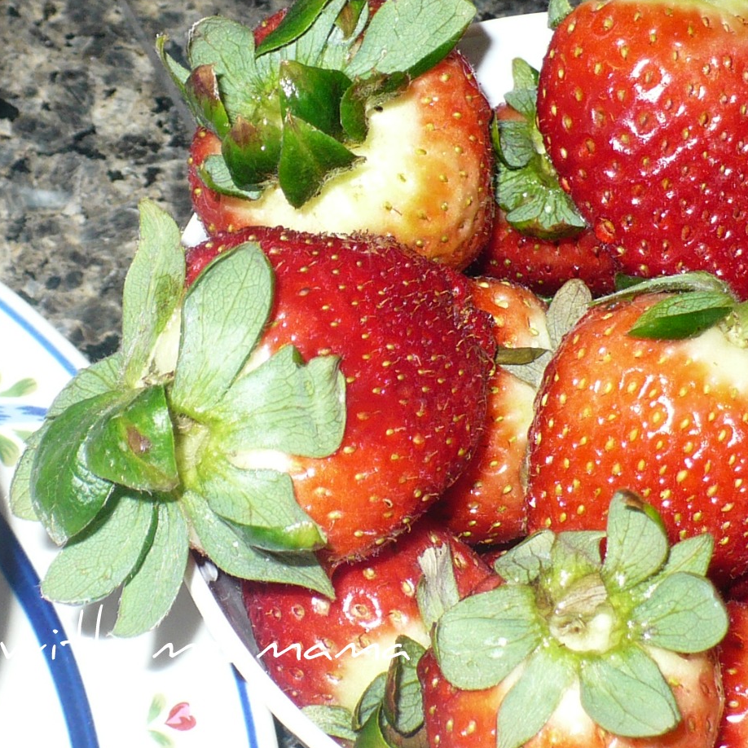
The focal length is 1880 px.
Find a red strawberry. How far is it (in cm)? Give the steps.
Pixel: (255, 415)
Endpoints: (42, 526), (471, 301)
Size in pixels = sqrt((471 - 42)^2 + (526 - 301)^2) = 484 px
Actual size ≈ 5.6 cm
Distance = focal length * actual size / size in pixels = 1880 * 5.6 / 484 = 21.8 cm
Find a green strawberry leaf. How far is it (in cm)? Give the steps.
Pixel: (151, 291)
Endpoints: (136, 383), (159, 205)
Size in pixels = sqrt((159 - 136)^2 + (383 - 205)^2) = 179 px
Actual size ≈ 2.1 cm
Distance = focal length * actual size / size in pixels = 1880 * 2.1 / 179 = 22.1 cm
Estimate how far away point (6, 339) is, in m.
0.281
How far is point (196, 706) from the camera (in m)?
0.254
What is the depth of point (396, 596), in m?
0.239
